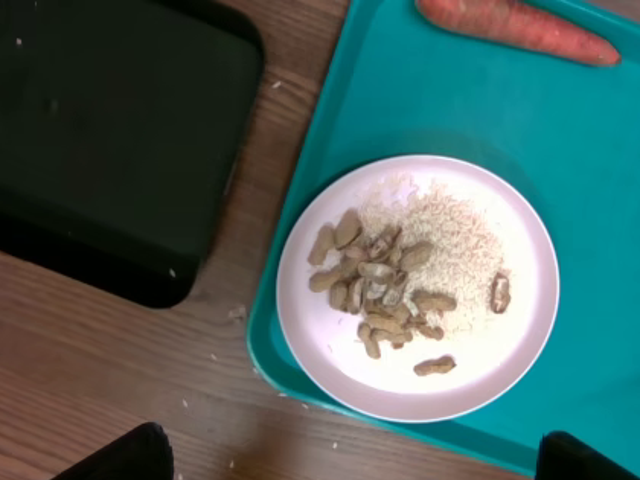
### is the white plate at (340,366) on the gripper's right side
no

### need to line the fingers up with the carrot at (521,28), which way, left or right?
Going by the photo, right.

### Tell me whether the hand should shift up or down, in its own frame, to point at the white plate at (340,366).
Move down.

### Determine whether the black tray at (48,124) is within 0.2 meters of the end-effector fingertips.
no

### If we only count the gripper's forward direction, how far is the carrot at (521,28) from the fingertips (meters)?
Around 0.244 meters forward.

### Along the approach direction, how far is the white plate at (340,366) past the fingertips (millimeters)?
Around 224 millimeters forward.

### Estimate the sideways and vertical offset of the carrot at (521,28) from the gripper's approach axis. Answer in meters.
It's 0.095 meters right and 0.075 meters up.

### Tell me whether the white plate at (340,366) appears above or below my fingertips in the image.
The white plate at (340,366) appears above the fingertips in the image.

